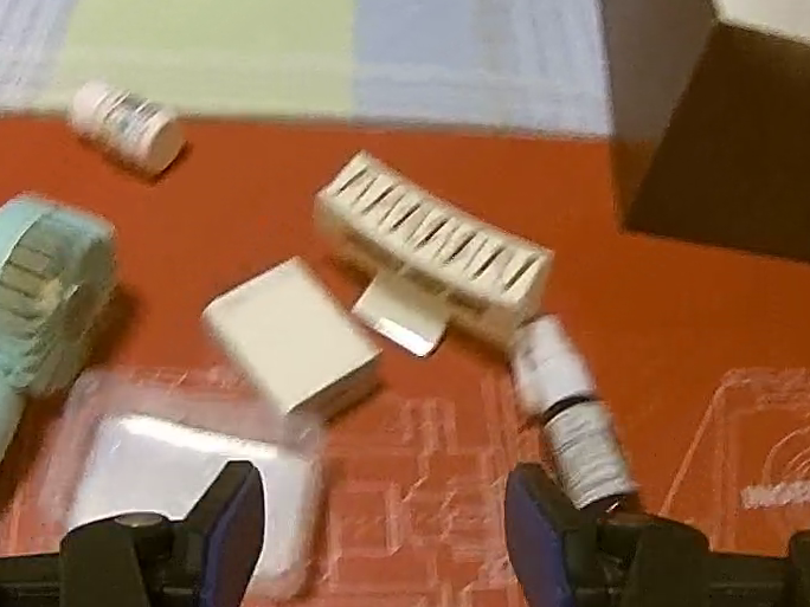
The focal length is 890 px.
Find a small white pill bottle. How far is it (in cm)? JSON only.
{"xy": [129, 126], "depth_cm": 35.4}
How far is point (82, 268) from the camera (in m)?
0.283
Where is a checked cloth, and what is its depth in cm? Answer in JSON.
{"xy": [210, 13], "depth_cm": 43.3}
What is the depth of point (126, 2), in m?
0.430
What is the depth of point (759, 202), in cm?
35.6
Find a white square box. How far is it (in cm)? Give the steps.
Location: (293, 344)
Edges: (243, 283), (351, 405)
Size in pixels = √((351 − 243)² + (405 − 283)²) = 163 px
Physical size ≈ 5.7 cm
Distance from the camera = focal length × physical size / size in pixels = 890 × 5.7 / 163 = 31.1 cm
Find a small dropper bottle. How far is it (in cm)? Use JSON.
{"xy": [571, 409], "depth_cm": 30.0}
